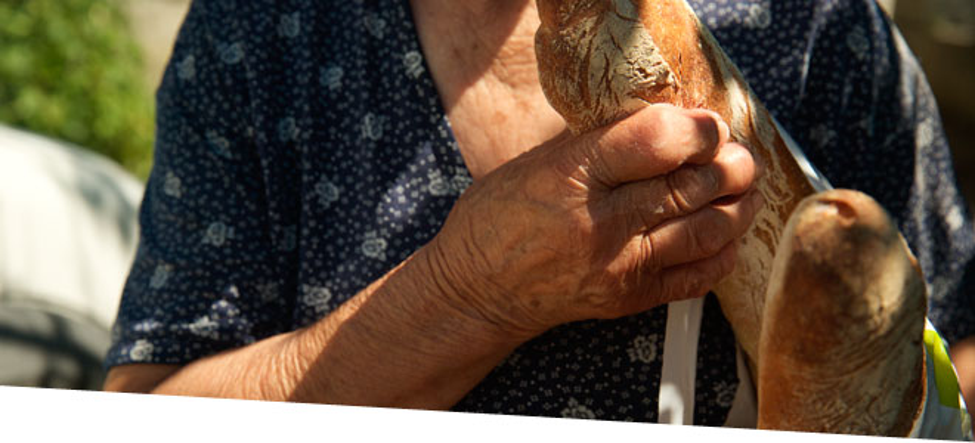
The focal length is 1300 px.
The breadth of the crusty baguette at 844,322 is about 63 millimetres.
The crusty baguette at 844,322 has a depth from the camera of 508 millimetres.
